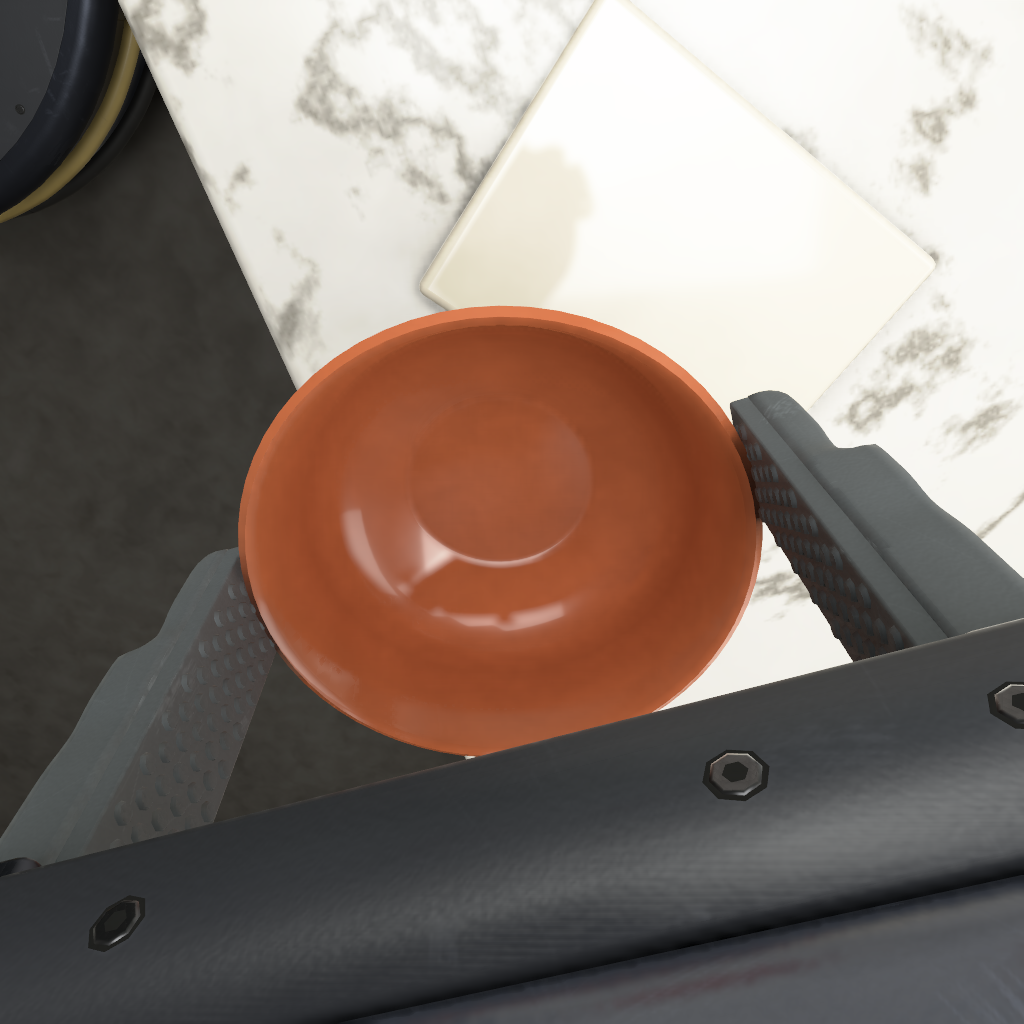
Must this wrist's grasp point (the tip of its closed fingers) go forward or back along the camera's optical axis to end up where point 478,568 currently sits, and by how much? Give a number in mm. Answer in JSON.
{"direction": "forward", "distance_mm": 34}

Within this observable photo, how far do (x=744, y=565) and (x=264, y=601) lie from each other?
90 millimetres

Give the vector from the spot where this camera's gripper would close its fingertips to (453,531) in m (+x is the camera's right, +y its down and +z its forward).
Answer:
(-0.010, 0.003, 0.030)

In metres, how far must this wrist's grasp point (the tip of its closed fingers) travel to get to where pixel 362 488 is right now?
0.035

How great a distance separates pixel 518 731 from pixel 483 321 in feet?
0.295

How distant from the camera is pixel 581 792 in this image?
0.062 m

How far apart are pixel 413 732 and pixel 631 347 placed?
91mm

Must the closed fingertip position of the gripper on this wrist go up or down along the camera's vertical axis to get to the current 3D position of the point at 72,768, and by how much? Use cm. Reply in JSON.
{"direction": "down", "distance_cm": 3.3}

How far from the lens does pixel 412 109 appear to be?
0.927 ft

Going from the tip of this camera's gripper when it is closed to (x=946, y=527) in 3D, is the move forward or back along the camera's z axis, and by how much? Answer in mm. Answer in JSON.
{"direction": "back", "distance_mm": 60}

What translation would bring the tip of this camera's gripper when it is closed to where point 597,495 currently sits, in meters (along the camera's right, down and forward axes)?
(0.023, -0.005, 0.026)

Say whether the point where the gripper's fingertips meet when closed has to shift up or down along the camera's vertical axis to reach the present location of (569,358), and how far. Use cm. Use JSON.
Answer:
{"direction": "up", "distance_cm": 3.2}

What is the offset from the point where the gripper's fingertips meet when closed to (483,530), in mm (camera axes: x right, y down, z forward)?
(-3, 3, 30)

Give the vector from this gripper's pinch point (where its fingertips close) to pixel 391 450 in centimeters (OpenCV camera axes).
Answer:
(-2.2, -1.5, 1.8)

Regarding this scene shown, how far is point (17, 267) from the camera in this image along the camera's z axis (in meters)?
1.046

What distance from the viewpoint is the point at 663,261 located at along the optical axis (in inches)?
11.86

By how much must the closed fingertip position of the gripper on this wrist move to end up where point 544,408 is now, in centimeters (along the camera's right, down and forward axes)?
(1.0, -2.3, 1.6)

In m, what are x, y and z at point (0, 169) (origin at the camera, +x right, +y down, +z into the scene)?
(-0.481, -0.322, 0.758)

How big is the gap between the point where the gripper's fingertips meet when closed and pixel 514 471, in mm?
26

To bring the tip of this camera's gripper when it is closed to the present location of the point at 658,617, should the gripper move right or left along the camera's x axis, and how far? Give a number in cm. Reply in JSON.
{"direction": "right", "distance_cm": 3.5}
